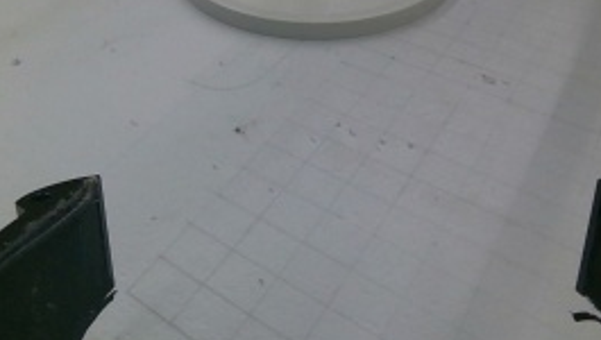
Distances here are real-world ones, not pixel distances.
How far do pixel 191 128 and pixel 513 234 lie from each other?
0.165 metres

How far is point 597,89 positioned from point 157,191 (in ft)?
0.816

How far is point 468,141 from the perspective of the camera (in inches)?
9.97

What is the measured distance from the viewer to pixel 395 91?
0.280m

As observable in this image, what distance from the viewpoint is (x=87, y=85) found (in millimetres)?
284

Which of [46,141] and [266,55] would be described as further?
[266,55]

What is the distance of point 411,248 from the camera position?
0.210 metres

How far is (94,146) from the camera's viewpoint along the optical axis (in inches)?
9.91

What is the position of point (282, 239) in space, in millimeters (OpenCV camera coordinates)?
(-8, 30, 214)

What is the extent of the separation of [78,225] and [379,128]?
197 mm

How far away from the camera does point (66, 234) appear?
7.9 centimetres

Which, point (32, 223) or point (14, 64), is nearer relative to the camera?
point (32, 223)

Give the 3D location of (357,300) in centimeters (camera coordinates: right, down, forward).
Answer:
(2.2, 5.1, 19.5)

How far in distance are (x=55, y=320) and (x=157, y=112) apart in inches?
8.07

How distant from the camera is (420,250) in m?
0.210

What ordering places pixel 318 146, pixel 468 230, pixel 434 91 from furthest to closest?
pixel 434 91
pixel 318 146
pixel 468 230

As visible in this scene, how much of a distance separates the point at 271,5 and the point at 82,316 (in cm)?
27.1

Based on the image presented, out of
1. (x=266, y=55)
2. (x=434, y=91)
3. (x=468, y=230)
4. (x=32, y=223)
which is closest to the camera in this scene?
(x=32, y=223)

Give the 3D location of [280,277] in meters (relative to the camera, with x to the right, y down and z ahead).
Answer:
(-0.008, 0.044, 0.201)

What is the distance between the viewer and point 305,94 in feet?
0.914

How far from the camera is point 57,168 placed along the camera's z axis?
0.790 ft

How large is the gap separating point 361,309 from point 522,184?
103 millimetres

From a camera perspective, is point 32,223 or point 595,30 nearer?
point 32,223
